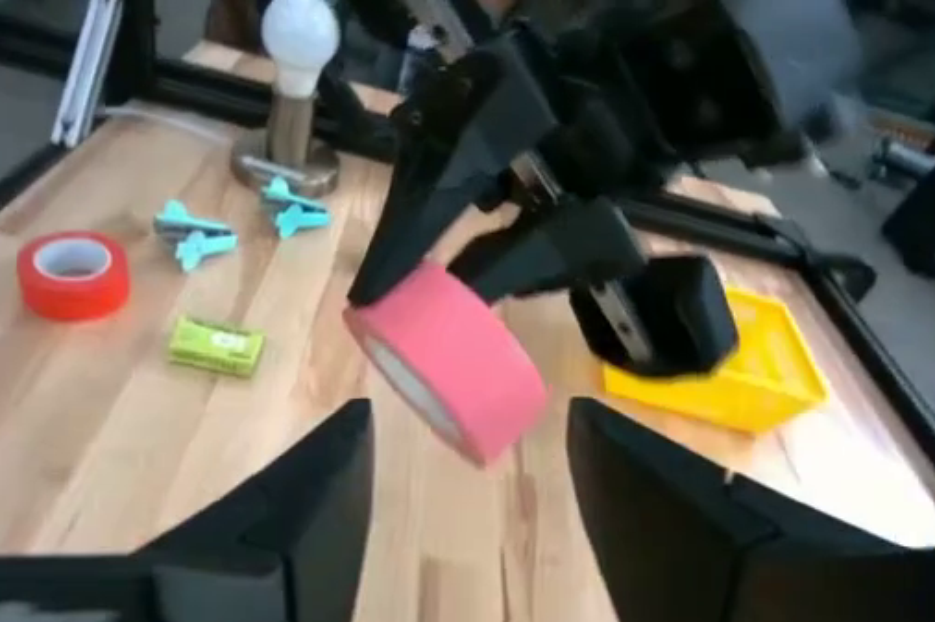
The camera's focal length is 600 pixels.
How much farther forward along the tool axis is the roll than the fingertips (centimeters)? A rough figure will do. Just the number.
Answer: 4
